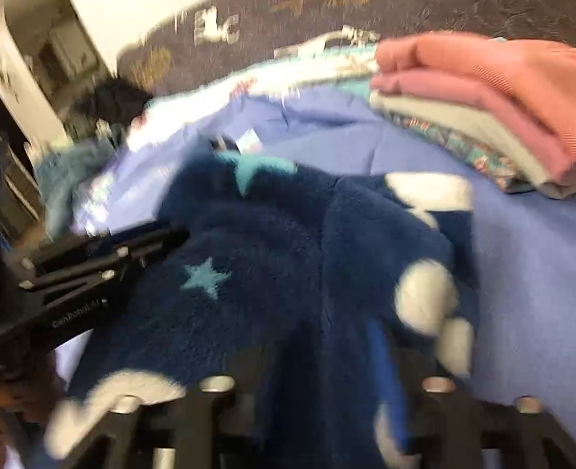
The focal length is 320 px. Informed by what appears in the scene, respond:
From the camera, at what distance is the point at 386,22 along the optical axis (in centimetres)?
69.6

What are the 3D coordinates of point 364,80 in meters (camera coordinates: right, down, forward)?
(0.159, -0.338, 0.615)

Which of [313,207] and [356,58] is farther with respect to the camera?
[356,58]

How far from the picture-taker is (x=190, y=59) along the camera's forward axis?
1095 millimetres

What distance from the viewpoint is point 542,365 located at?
112mm

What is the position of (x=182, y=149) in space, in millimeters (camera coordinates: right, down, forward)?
(-269, -213, 747)

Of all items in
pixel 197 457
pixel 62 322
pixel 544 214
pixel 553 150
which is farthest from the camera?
pixel 544 214

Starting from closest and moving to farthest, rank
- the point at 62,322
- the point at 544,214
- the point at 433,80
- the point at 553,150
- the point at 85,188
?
1. the point at 62,322
2. the point at 553,150
3. the point at 544,214
4. the point at 433,80
5. the point at 85,188

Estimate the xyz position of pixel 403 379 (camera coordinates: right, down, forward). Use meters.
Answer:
(0.032, 0.041, 0.078)

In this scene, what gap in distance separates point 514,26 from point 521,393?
0.89 metres

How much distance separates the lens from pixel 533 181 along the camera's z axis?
16.9 cm

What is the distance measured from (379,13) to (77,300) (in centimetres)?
96.0

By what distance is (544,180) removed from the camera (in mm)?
159

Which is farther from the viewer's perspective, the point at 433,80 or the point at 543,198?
the point at 433,80

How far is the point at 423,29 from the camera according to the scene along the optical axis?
64.5 centimetres

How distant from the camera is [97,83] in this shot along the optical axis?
1.15m

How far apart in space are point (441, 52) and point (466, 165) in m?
0.10

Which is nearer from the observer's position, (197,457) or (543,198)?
(197,457)

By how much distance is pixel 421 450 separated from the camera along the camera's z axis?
0.191 ft

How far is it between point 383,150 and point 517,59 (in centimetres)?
16.3

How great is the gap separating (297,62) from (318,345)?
2.569ft

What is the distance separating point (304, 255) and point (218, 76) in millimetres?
1069

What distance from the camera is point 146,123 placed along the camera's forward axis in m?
1.05
